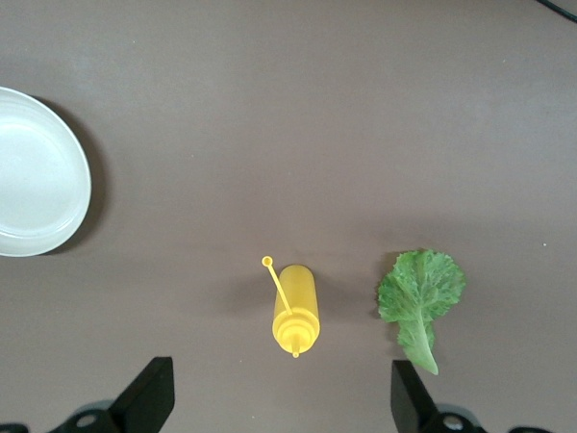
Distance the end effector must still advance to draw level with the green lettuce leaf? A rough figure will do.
328mm

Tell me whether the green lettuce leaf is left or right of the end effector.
Right

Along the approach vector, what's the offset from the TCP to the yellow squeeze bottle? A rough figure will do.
188mm

